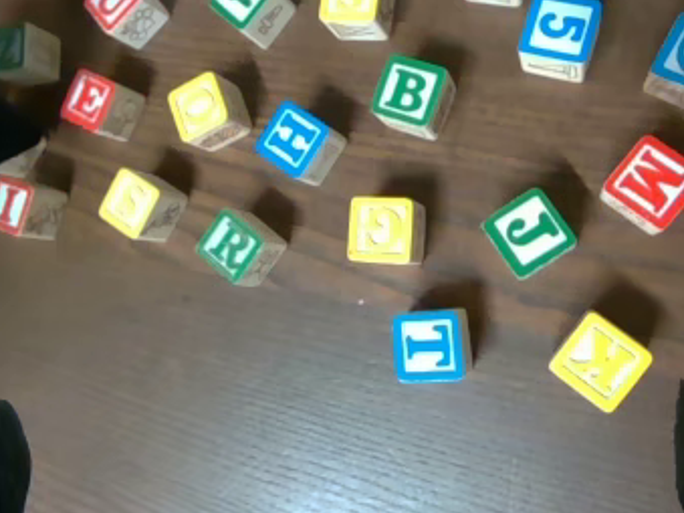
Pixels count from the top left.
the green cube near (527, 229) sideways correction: 8 centimetres to the right
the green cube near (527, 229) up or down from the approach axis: down
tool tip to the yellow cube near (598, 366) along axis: 14 centimetres
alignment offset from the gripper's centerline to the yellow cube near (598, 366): 11 centimetres to the right; 10 centimetres down
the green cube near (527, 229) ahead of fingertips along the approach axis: 18 centimetres
